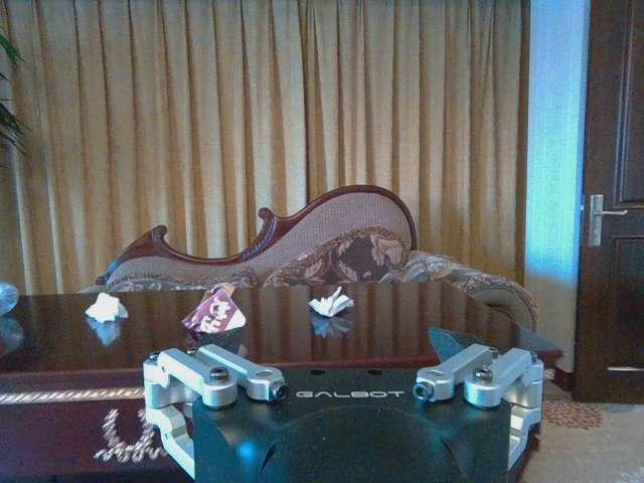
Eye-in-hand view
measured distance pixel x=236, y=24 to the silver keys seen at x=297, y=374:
Not in view
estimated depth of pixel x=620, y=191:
1.78 meters
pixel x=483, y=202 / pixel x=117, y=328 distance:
2.61 meters
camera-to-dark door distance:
1.79 meters
